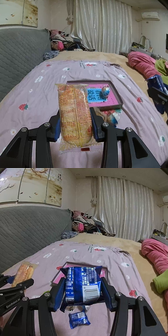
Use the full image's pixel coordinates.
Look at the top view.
### What's the spatial distance between the long yellow snack packet at (x=74, y=110) and the point at (x=49, y=138)? (Unit: mm) Number only.
46

### What's the range from the camera to the point at (x=97, y=39)? (Unit: mm) Number only.
2365

### From where this photo was taken, how far away is the blue-and-gold ball at (x=105, y=91)? (Unit: mm) Number only.
423

### Could you estimate how far the point at (x=127, y=48) is from the camera? (Unit: mm) Number only.
2595

### Out of the point at (x=59, y=60) and the long yellow snack packet at (x=74, y=110), which one is the farther away?
point at (x=59, y=60)

### please estimate depth for the point at (x=22, y=80)
(Unit: mm) Number only.
538

### what depth is the point at (x=83, y=112) at
(Unit: mm) Number only.
93

